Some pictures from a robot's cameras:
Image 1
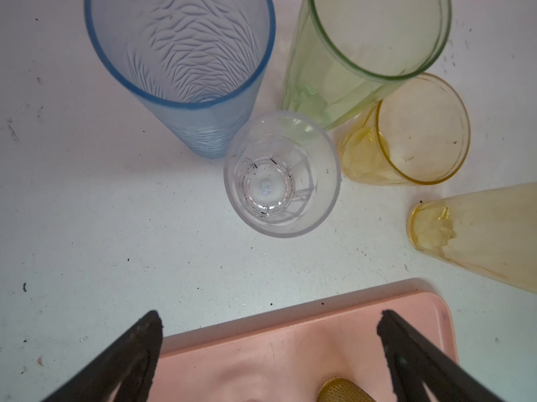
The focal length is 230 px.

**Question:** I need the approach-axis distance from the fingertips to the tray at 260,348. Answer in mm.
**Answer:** 81 mm.

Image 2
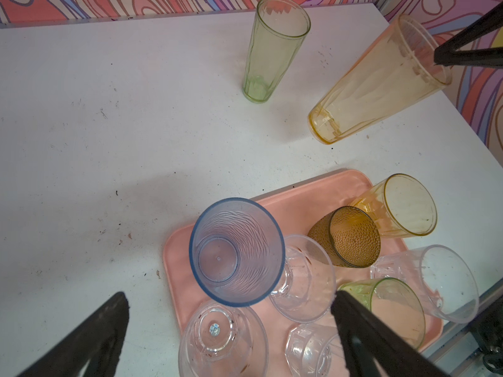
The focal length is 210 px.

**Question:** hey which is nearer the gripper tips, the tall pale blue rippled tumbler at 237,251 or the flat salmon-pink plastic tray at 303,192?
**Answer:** The tall pale blue rippled tumbler.

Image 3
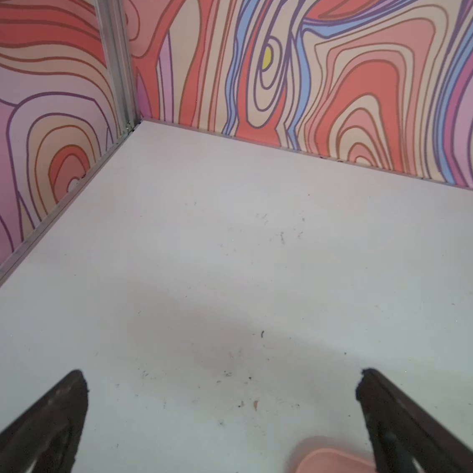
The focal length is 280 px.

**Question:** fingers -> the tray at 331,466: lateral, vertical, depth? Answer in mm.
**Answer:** 92 mm right; 182 mm down; 64 mm forward.

